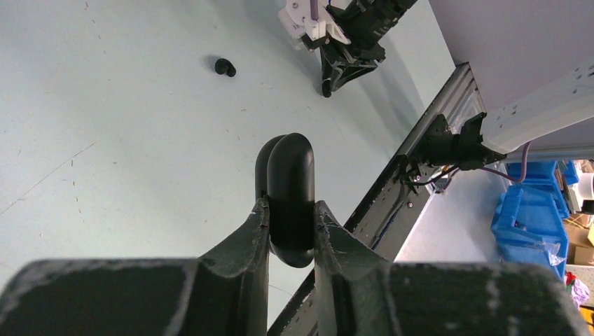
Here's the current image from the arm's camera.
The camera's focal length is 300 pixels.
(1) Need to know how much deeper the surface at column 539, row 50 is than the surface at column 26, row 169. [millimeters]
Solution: roughly 398 mm
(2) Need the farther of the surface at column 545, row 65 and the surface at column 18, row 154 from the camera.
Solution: the surface at column 545, row 65
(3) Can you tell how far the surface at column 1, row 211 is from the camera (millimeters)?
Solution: roughly 255 mm
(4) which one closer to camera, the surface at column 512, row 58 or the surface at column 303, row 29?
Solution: the surface at column 303, row 29
